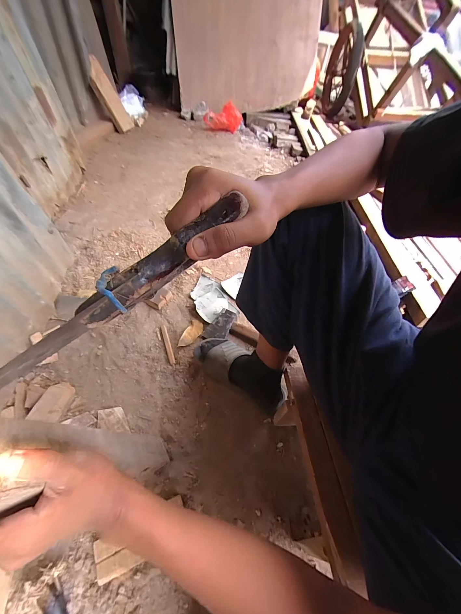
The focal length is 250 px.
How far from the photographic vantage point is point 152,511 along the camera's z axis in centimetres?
22.9

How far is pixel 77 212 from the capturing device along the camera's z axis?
1115 mm

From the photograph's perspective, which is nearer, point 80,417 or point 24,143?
point 80,417

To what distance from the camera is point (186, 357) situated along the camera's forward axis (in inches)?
27.77

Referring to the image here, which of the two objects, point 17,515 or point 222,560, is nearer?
point 17,515

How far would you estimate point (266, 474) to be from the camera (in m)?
0.53

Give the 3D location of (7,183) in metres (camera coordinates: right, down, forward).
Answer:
(-0.581, -0.322, 0.649)

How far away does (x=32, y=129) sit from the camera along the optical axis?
37.63 inches

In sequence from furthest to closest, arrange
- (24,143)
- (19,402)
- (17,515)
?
(24,143) > (19,402) > (17,515)

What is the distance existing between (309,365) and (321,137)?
1.77 meters

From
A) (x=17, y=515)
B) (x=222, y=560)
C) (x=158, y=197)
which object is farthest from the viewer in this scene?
(x=158, y=197)

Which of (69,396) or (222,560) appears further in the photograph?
(69,396)

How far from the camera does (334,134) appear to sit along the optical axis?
5.563 feet

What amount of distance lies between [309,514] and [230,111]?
6.986 feet

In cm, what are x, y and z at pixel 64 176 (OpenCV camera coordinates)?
(-76.0, -59.8, 113.8)

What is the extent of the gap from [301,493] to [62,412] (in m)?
0.56

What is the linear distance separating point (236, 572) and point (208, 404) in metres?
0.41

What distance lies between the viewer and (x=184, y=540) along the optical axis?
0.22 meters

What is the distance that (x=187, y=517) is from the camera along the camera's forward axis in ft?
0.78

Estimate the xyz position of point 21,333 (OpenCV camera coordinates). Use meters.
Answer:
(-0.545, 0.068, 0.650)

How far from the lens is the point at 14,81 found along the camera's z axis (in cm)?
85.7

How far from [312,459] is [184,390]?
34.6 cm

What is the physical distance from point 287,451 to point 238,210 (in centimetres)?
55.3
